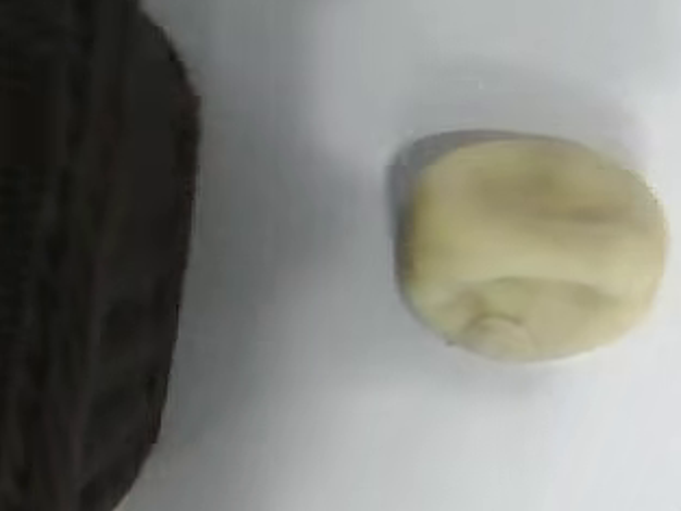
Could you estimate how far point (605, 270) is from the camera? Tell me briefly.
24.7 cm from the camera.

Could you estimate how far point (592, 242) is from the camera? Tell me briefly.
24.7 cm from the camera.

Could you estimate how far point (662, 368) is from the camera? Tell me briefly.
28.8 cm from the camera.

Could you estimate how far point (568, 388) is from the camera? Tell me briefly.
29.4 cm from the camera.

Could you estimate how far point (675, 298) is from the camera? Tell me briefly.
28.7 cm from the camera.

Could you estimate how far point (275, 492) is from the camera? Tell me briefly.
31.2 cm from the camera.

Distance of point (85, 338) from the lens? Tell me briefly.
Approximately 20.5 cm.

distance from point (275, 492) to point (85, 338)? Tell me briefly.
About 12.3 cm, straight-line.

